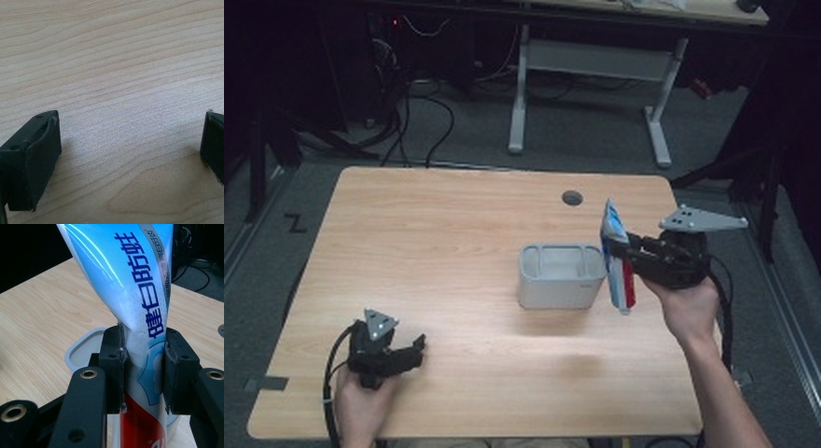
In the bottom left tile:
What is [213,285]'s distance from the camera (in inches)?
61.55

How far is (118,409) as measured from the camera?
0.082m

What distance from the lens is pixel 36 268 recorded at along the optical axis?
855mm

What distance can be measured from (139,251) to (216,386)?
0.058 metres

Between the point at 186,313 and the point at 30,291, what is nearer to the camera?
the point at 186,313

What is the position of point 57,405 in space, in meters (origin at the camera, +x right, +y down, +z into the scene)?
(-0.018, 0.023, 0.069)

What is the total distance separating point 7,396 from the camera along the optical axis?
355 millimetres

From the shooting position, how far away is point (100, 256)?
78mm

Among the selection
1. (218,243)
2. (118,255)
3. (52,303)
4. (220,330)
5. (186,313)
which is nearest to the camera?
(118,255)

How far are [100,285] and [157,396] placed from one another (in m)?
0.054

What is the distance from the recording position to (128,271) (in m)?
0.079

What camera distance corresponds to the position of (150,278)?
81 millimetres

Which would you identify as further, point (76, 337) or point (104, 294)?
point (76, 337)

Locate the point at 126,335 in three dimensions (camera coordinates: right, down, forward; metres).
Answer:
(0.006, 0.000, 0.084)

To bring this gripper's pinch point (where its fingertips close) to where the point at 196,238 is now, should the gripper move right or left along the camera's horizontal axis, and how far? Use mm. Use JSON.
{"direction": "right", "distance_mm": 714}

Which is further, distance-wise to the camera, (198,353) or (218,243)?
(218,243)

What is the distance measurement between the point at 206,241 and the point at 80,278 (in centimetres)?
156.1

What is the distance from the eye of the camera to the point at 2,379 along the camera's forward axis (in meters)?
0.380

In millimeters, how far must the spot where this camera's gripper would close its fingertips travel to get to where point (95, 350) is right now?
174

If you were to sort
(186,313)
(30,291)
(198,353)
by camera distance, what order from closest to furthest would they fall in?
1. (198,353)
2. (186,313)
3. (30,291)

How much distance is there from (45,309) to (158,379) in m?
0.470

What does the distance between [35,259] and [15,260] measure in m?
0.076

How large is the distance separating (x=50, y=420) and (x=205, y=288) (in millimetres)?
1704

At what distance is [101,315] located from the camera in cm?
47.5

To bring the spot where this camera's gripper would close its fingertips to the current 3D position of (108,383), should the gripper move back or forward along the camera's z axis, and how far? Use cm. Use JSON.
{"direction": "back", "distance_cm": 3.3}

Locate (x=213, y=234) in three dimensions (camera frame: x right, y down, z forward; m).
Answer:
(0.807, -0.808, 1.561)

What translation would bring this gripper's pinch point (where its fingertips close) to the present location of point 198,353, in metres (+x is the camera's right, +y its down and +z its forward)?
(0.146, 0.026, 0.259)
